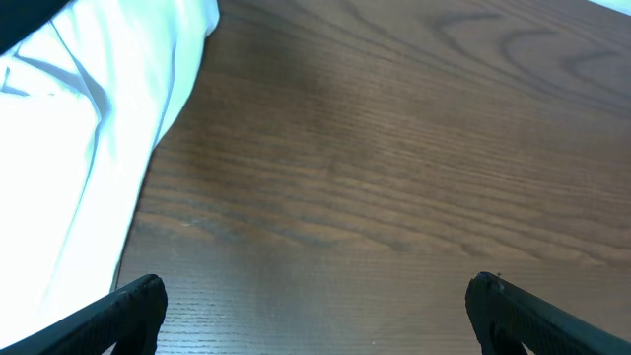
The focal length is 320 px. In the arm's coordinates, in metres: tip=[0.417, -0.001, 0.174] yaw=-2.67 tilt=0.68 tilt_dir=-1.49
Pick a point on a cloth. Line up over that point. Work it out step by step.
Cloth: at (100, 72)
Going straight down, the gripper lands at: (252, 251)
Offset right in the image ≈ -0.113 m
Offset up in the image ≈ 0.126 m
Image right, in the arm's axes = (cos(yaw), sin(yaw)) = (cos(-2.67), sin(-2.67)) = (-0.891, -0.454)
Image up, in the arm's axes = (-sin(yaw), cos(yaw)) = (0.454, -0.891)
Move = offset right · image right + offset up · image up = -0.113 · (-0.891, -0.454) + 0.126 · (0.454, -0.891) = (0.158, -0.061) m
Target = tip + move = (0.417, -0.001) + (0.158, -0.061) = (0.575, -0.062) m
Distance to move = √(0.158² + (-0.061)²) = 0.169 m
Lined up to begin with (within 0.02 m)? 0.169 ≥ 0.02, so no
